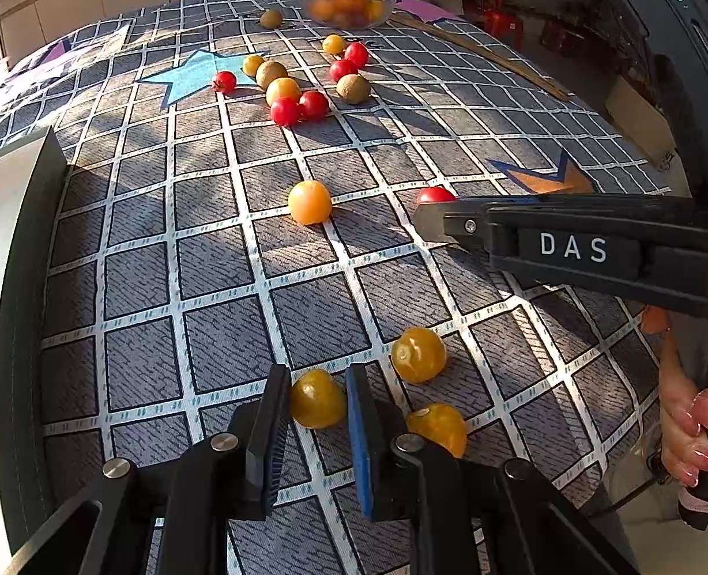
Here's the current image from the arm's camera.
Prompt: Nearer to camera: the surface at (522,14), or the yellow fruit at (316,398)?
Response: The yellow fruit at (316,398)

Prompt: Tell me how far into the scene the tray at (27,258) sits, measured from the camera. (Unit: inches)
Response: 4.6 in

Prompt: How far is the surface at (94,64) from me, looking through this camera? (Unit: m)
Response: 0.255 m

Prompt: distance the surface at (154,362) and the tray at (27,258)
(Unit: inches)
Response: 3.4 in

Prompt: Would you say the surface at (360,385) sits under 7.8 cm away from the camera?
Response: No

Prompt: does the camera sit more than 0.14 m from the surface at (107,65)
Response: Yes

